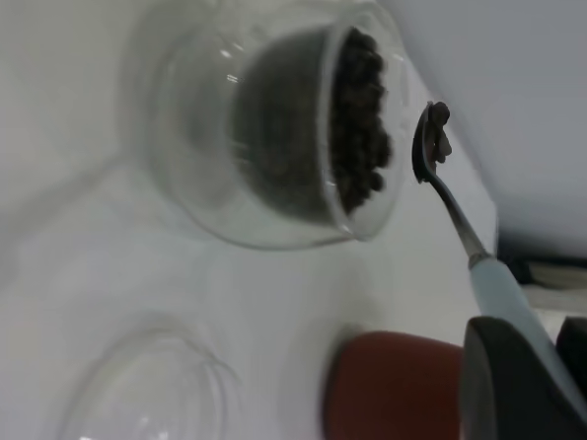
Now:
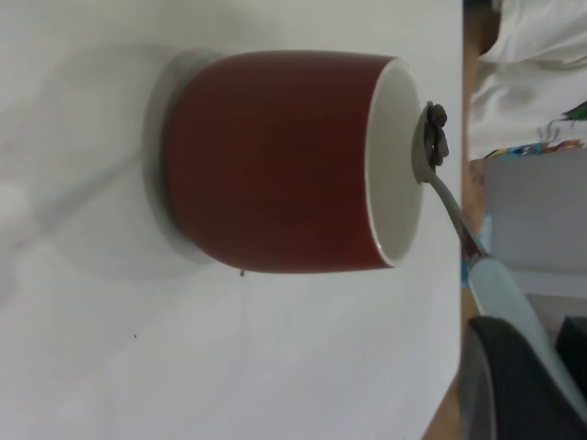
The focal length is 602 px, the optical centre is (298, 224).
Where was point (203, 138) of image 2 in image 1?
[368, 380]
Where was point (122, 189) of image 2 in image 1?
[312, 403]
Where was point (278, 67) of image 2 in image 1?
[415, 346]
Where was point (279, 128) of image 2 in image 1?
[419, 384]
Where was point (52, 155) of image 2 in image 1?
[293, 375]
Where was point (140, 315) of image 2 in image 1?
out of view
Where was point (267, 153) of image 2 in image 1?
[410, 397]
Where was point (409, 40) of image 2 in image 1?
[457, 327]
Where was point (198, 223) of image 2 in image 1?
[352, 434]
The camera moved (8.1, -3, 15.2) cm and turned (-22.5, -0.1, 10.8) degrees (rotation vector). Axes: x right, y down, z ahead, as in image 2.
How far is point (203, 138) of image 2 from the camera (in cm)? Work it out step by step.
Match in image 1: (368, 380)
Lens distortion: small
Without the rotation = (368, 380) rotated by (22.5, 0.1, -10.8) degrees = (373, 125)
Parallax in x = 373 − 203 = 170 px
Pixels from centre = 373 − 298 = 75 px
Depth = (focal length × move right − pixels from centre × move ahead) ÷ parallax = (602 × 8.1 − 75 × 15.2) ÷ 170 = (4876.2 − 1140) ÷ 170 = 3736.2 ÷ 170 = 22.0 cm
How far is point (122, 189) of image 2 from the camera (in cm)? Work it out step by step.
Match in image 1: (312, 403)
Lens distortion: small
Without the rotation = (312, 403) rotated by (22.5, 0.1, -10.8) degrees = (323, 157)
Parallax in x = 323 − 122 = 201 px
Pixels from centre = 323 − 298 = 25 px
Depth = (focal length × move right − pixels from centre × move ahead) ÷ parallax = (602 × 8.1 − 25 × 15.2) ÷ 201 = (4876.2 − 380) ÷ 201 = 4496.2 ÷ 201 = 22.4 cm
